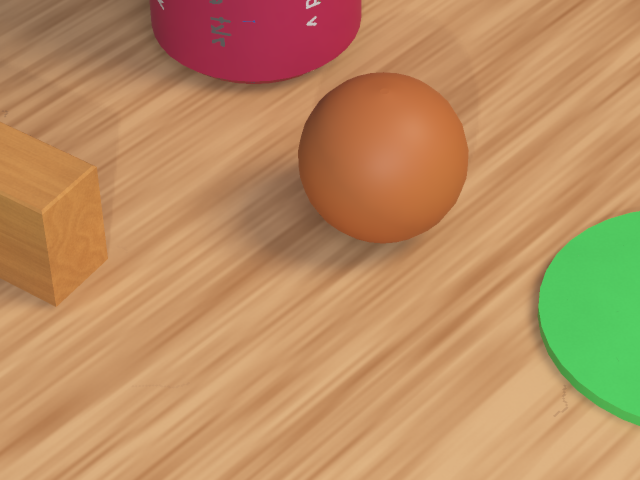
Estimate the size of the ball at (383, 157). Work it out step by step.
Real size ≈ 5.3 cm
Edges: (383, 72), (383, 242)
Size in the image = 242 - 72 = 170 px
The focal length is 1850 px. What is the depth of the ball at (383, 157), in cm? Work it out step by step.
Depth = focal length × real size / size in the image = 1850 × 5.3 / 170 = 57.7 cm
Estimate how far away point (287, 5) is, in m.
0.633
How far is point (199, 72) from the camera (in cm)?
65.7
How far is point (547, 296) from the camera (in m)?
0.578
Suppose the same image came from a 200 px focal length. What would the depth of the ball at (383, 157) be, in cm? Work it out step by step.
Depth = focal length × real size / size in the image = 200 × 5.3 / 170 = 6.2 cm
